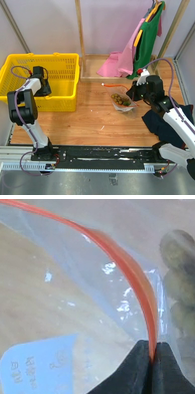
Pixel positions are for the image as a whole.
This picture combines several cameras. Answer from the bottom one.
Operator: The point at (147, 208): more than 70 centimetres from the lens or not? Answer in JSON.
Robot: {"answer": false}
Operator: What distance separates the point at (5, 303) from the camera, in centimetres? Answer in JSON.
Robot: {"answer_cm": 44.2}
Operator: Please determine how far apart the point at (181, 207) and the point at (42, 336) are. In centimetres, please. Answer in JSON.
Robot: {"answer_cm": 19.0}
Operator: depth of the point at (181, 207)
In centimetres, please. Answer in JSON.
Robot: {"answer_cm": 37.0}
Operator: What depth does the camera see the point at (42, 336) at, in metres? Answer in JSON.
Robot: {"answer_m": 0.414}
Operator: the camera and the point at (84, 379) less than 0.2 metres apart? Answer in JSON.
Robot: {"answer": false}
